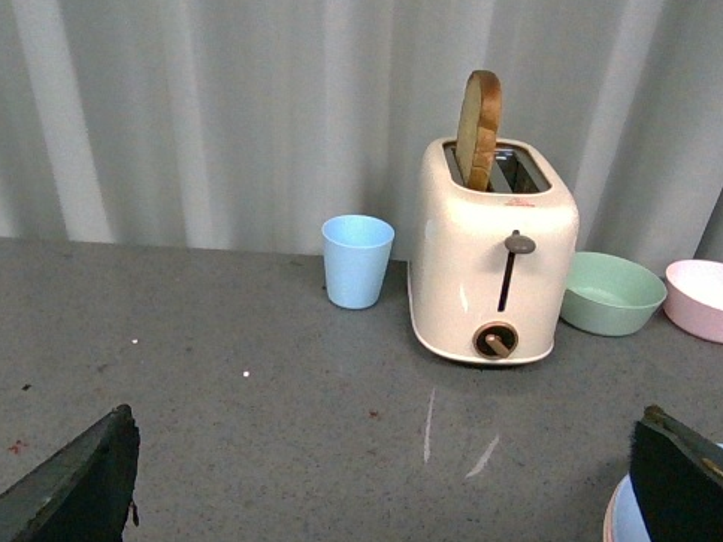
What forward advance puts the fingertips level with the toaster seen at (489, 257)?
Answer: Only counting the approach direction, the toaster seen at (489, 257) is forward of the fingertip plane by 382 millimeters.
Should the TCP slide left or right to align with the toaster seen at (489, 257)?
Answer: Compared with the jaws, the toaster seen at (489, 257) is off to the right.
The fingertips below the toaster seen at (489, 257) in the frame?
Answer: Yes.
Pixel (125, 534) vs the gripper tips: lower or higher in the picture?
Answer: In the picture, pixel (125, 534) appears lower than the gripper tips.
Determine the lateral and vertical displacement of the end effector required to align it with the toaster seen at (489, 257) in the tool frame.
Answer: Aligning the claw with the toaster seen at (489, 257) in the gripper's own frame takes 129 millimeters to the right and 151 millimeters down.
